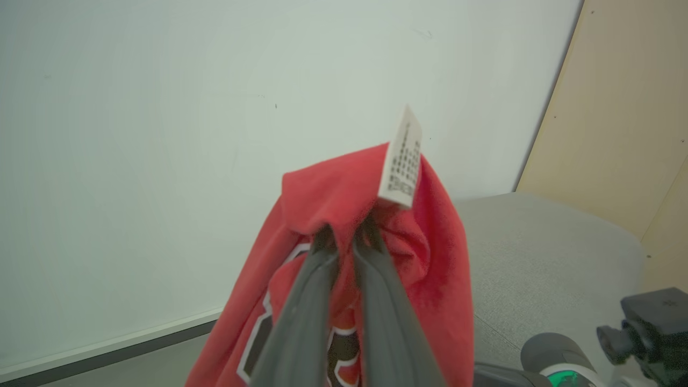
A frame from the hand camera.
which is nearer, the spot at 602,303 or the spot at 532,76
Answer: The spot at 602,303.
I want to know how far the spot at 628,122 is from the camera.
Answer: 89.9 cm.
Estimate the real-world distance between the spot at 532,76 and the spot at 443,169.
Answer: 58.4 cm.
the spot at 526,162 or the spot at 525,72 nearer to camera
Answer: The spot at 525,72.
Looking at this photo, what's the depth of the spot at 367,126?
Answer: 71.3 cm.
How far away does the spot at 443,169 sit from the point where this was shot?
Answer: 97.2 cm.
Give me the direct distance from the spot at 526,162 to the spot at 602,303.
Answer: 97.0 cm.
